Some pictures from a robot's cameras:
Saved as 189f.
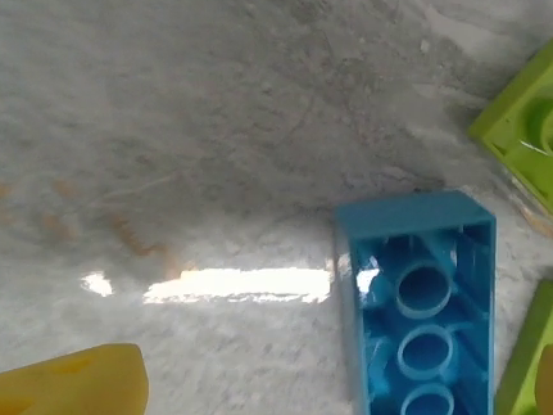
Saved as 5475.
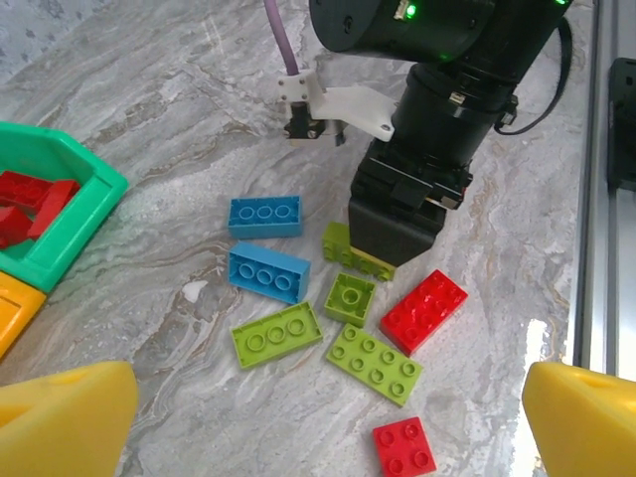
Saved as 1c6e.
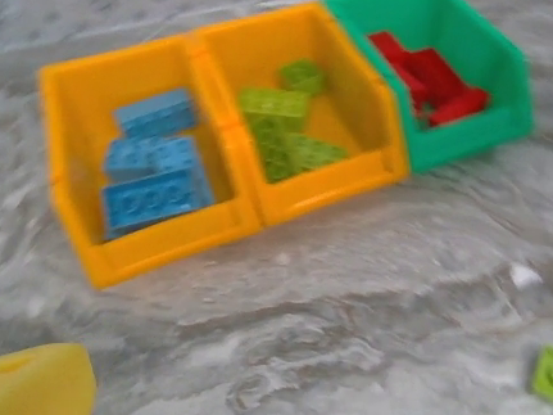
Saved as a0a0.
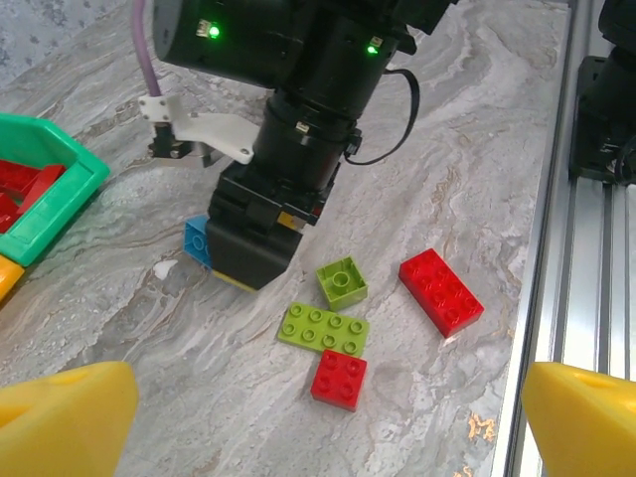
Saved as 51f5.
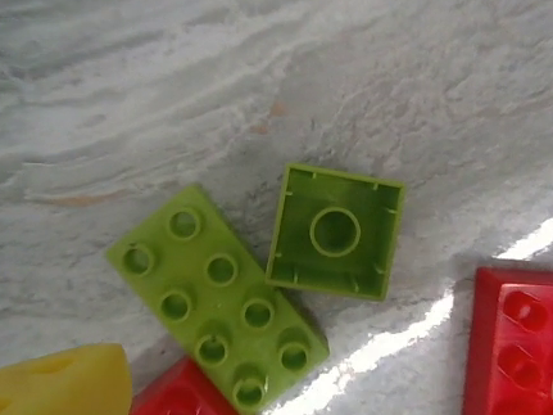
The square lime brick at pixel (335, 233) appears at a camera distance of 13.5 cm.
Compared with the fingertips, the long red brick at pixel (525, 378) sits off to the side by 5.2 cm to the right.
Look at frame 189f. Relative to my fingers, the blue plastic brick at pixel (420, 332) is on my right.
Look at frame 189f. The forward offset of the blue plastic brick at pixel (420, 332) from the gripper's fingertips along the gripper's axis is 1.9 cm.
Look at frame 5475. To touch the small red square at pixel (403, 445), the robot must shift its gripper 4.8 cm to the right, 15.0 cm down and 9.5 cm forward.
